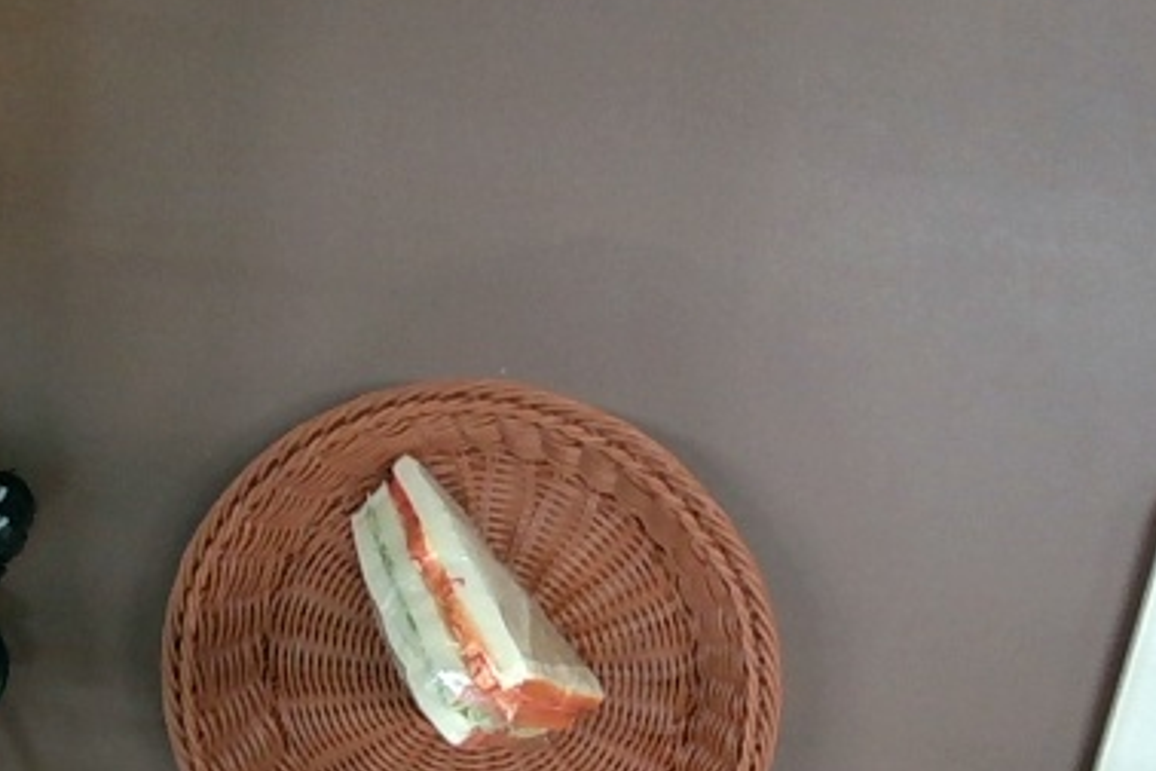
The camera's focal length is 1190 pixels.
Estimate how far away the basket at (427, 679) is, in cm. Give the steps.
Actual size ≈ 29.3 cm
Edges: (166, 679), (781, 679)
Apparent size = 781 − 166 = 615 px
Depth = focal length × actual size / apparent size = 1190 × 29.3 / 615 = 56.7 cm
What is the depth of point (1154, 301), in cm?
57.5
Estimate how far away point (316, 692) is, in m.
0.612
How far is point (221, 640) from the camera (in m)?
0.578
